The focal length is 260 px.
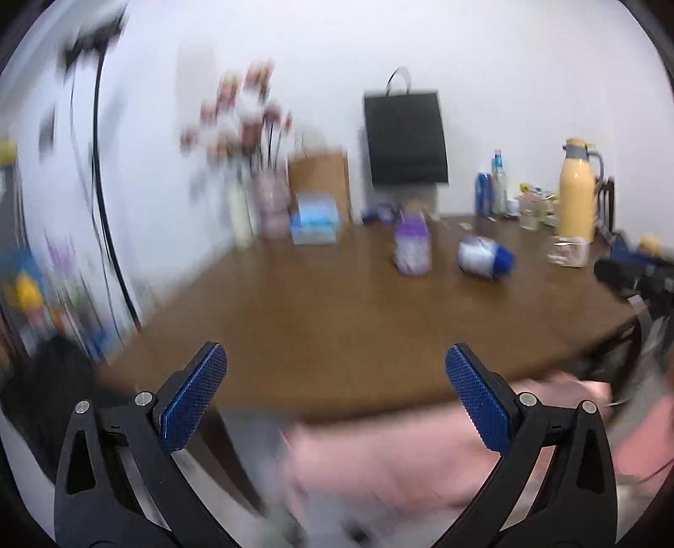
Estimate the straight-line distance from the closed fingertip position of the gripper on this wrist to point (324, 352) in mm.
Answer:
169

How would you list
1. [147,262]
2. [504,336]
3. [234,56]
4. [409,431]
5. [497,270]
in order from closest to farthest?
[409,431] < [504,336] < [497,270] < [234,56] < [147,262]

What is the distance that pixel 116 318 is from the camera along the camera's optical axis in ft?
3.81

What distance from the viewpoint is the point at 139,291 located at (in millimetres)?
1087

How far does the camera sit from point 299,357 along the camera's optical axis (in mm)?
282

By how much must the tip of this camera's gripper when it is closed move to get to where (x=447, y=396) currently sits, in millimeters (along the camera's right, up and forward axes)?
(107, -87, 79)

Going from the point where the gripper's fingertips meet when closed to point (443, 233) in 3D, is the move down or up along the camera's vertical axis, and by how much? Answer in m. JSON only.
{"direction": "up", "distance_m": 0.136}

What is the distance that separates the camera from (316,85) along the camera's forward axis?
75.0 cm

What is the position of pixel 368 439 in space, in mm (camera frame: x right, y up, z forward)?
(34, -175, 224)

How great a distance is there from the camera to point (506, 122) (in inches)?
29.66

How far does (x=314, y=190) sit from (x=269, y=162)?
178mm

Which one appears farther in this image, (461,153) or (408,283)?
(461,153)

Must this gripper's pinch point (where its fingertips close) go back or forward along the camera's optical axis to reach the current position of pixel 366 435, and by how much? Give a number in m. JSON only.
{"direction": "forward", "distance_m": 0.096}

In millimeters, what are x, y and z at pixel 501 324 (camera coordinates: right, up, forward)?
(216, -73, 283)

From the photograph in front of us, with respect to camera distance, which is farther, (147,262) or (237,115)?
(147,262)

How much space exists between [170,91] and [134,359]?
3.495 ft

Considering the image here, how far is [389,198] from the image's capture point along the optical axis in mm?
910

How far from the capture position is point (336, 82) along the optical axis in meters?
0.75

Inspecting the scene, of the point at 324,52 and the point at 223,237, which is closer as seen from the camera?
the point at 324,52

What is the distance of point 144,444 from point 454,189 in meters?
1.04

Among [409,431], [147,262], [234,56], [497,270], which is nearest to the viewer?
[409,431]

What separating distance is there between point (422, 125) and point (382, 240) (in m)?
0.40

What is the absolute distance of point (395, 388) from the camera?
0.22m

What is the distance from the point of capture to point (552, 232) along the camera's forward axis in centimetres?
62.2

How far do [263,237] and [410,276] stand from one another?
56.1cm

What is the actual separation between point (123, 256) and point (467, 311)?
57.64 inches

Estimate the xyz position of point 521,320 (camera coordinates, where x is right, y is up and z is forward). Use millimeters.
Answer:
(252, -70, 280)
